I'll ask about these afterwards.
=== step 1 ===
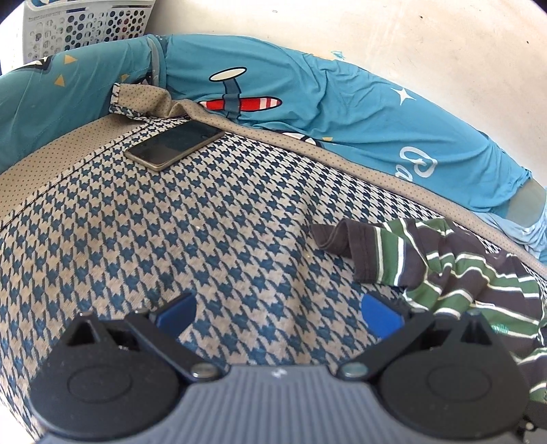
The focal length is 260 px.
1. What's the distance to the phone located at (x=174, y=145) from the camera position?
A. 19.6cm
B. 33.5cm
B.
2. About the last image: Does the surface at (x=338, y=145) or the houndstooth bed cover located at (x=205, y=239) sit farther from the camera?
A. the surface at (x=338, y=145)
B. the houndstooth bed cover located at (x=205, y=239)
A.
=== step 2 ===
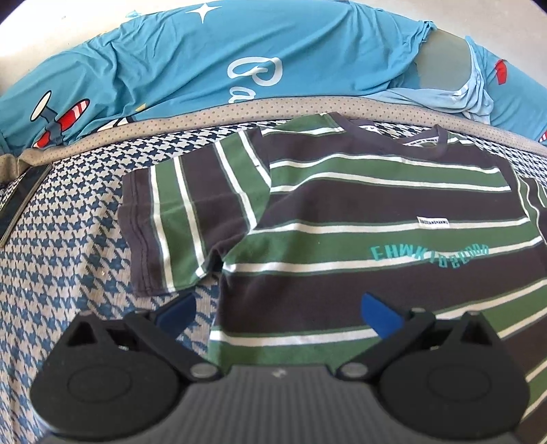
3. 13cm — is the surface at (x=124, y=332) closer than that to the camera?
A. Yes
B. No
A.
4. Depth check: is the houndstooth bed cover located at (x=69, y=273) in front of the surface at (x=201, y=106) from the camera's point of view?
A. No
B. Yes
B.
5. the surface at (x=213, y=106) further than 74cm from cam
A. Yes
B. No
B.
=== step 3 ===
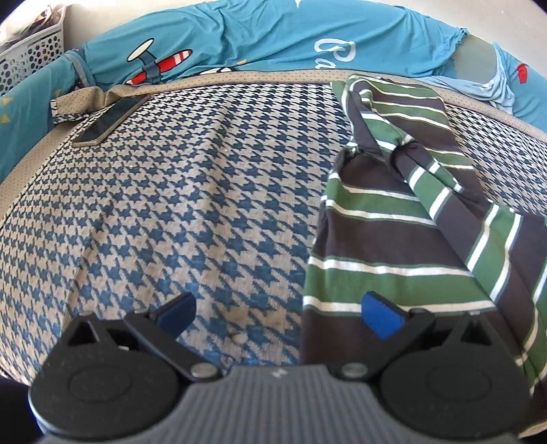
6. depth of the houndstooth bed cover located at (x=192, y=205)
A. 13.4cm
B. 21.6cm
B.
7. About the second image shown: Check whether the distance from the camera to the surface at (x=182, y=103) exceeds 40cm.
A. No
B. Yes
A.
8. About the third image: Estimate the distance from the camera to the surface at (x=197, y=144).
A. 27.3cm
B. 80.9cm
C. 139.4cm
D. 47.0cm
A.
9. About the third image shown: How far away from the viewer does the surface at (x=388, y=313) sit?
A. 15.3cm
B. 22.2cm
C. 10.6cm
C.
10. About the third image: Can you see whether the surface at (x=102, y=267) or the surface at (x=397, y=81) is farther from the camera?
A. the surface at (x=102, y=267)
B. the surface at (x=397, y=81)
B.
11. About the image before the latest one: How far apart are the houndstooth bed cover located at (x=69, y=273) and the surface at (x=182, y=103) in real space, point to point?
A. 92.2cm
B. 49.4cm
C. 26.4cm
C.
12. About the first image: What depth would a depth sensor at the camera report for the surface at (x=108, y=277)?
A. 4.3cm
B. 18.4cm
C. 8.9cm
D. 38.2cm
B.
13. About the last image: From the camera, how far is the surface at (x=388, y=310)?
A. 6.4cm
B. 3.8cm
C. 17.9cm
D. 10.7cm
D.
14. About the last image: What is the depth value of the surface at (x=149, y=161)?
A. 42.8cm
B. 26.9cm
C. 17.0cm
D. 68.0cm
B.
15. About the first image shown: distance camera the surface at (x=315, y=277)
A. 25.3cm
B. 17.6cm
A.
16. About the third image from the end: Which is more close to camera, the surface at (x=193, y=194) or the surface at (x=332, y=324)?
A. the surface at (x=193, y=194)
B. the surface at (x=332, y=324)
B.
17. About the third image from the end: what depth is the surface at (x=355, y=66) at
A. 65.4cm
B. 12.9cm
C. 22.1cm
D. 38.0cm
D.
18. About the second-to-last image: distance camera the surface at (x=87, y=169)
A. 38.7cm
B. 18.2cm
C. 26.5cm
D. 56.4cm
C.
